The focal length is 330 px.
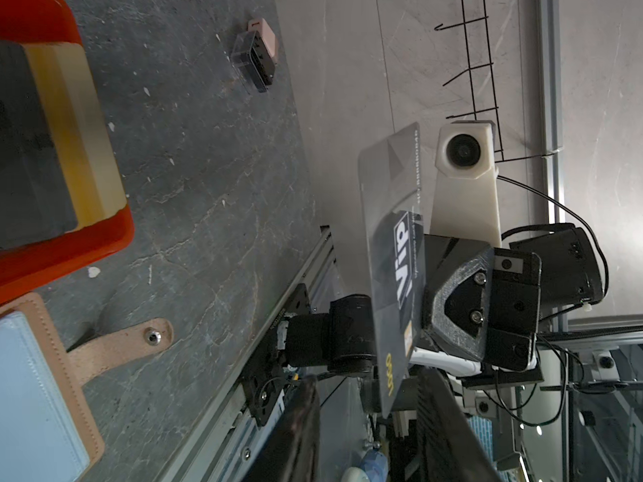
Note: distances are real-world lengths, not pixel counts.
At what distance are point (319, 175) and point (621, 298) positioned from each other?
0.684 metres

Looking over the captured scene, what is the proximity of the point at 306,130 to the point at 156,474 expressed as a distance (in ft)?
1.835

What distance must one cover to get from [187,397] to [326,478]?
0.392m

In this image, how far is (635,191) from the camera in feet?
1.827

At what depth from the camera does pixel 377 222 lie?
94 mm

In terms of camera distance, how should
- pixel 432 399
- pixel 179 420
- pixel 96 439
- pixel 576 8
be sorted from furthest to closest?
pixel 576 8
pixel 179 420
pixel 96 439
pixel 432 399

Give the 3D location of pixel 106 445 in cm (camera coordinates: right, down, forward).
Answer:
(-13.2, 11.9, 25.0)

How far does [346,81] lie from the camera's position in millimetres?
642

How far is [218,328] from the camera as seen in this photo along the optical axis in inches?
14.39

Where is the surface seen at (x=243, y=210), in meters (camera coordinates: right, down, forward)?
(-0.091, -0.037, 0.427)

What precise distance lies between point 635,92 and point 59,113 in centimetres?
79.1

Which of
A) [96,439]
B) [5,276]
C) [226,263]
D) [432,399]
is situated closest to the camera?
[432,399]

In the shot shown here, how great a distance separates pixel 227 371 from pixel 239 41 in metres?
0.368

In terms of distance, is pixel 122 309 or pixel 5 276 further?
pixel 122 309

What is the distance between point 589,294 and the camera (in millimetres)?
229

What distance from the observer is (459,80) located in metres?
0.582

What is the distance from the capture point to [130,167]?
277 mm

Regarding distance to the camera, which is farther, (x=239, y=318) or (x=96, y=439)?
(x=239, y=318)

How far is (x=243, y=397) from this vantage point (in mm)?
396

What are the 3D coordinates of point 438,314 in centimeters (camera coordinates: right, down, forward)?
(5.4, 3.1, 15.0)

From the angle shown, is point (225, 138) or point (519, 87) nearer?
point (225, 138)

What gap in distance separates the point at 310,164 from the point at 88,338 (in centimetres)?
53.0

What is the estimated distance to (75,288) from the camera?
0.770ft
